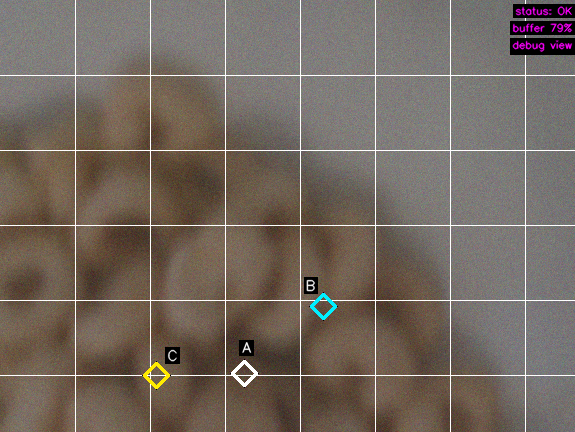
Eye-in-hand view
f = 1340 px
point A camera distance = 0.170 meters
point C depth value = 0.172 meters
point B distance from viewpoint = 0.168 meters
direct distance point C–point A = 0.011 meters
